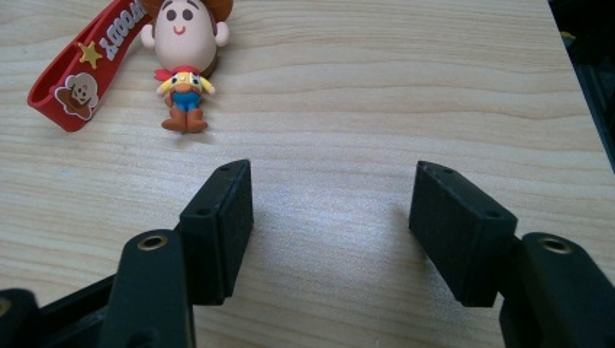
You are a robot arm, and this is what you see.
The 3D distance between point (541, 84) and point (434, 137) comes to 0.063 meters.
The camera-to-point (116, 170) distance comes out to 0.119 meters.
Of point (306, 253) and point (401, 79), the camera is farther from point (401, 79).
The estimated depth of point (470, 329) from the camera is 0.094 meters.
